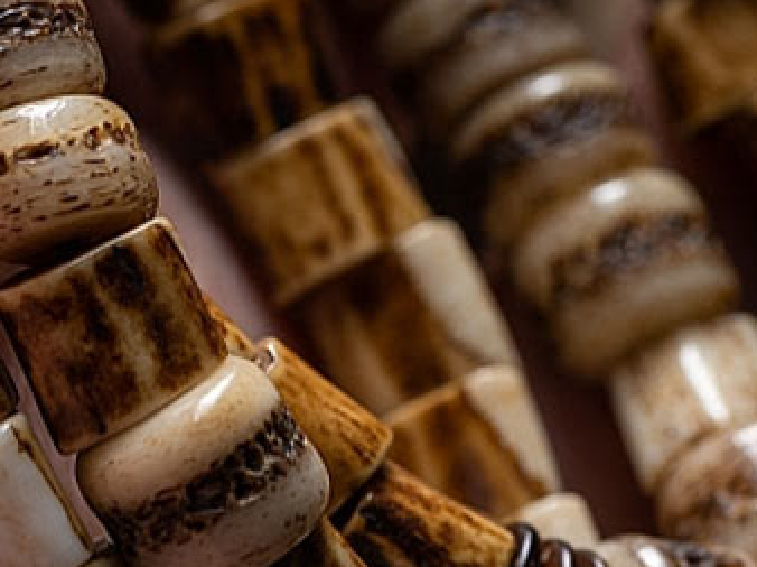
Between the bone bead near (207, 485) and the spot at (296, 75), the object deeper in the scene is the spot at (296, 75).
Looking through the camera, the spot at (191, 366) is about 0.16 m away.
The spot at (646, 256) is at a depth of 0.20 m.
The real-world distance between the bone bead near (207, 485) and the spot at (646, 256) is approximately 0.05 m.
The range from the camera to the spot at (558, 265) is 0.20 m.
